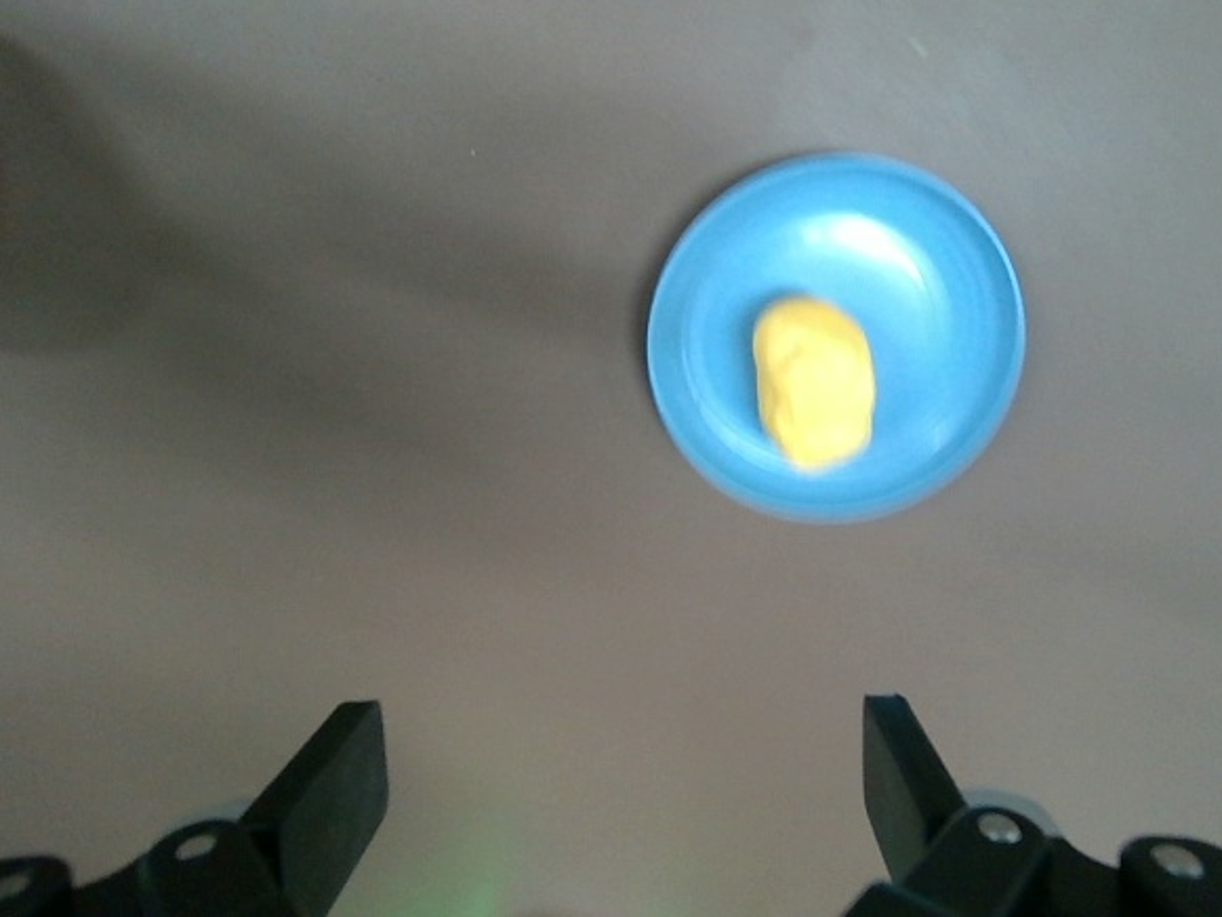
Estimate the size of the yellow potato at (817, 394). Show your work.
Actual span ≈ 8.8 cm
Opposite edges: (808, 298), (824, 467)
Span in pixels = √((824 − 808)² + (467 − 298)²) = 170 px
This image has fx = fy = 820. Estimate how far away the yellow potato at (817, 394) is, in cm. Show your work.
Depth = focal length × actual span / span in pixels = 820 × 8.8 / 170 = 42.4 cm
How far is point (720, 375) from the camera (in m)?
0.449
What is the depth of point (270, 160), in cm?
43.1
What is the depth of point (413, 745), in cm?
56.4
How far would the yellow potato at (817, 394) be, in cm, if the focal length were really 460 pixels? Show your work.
Depth = focal length × actual span / span in pixels = 460 × 8.8 / 170 = 23.8 cm
